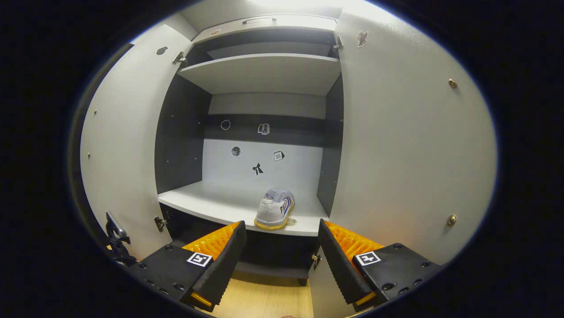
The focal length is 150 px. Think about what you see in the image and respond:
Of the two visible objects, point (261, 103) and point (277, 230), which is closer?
point (277, 230)

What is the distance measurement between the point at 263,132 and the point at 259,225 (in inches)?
14.95

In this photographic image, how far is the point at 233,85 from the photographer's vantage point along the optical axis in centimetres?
45.7

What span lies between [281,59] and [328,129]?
287 millimetres

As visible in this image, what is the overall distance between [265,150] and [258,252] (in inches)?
16.19

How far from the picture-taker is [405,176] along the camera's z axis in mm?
92

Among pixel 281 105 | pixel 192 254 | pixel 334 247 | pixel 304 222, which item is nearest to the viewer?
pixel 192 254

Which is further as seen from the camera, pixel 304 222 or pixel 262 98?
pixel 262 98

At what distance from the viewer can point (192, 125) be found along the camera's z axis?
44.7 centimetres

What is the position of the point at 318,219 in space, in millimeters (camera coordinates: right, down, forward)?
(93, 170, 322)

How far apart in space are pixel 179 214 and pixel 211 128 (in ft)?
1.33

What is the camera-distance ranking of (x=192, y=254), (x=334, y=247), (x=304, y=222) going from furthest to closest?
(x=304, y=222), (x=334, y=247), (x=192, y=254)

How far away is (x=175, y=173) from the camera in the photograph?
1.255 feet

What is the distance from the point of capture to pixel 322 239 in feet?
0.38

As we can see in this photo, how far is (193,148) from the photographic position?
0.47m

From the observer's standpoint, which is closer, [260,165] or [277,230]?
[277,230]

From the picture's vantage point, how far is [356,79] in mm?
190

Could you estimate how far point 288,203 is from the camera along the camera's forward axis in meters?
0.33

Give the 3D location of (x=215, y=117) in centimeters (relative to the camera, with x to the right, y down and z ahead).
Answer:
(-28.2, -20.1, 53.7)

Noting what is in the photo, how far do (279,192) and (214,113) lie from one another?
0.46 m

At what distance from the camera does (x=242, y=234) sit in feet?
0.41

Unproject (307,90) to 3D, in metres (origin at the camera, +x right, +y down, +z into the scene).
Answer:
(0.095, -0.288, 0.474)

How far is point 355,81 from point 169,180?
0.56 meters
